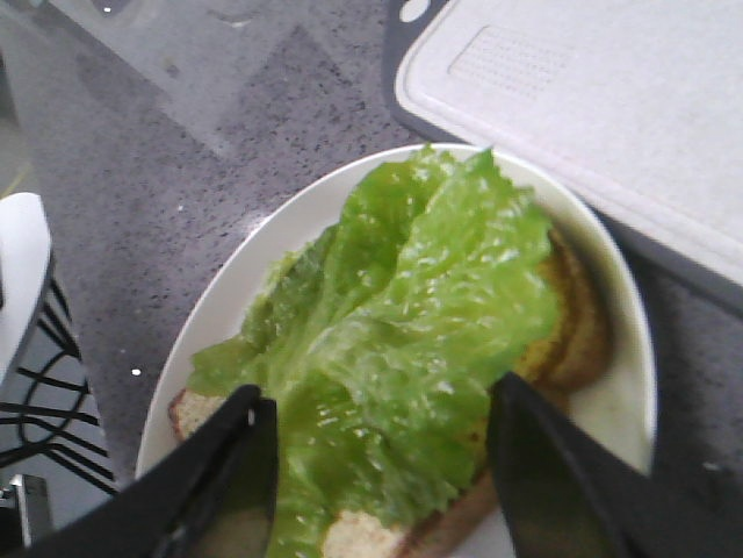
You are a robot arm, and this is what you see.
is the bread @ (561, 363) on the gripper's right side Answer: Yes
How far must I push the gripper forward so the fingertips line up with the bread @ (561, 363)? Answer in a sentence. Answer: I'd say 2.6 cm.
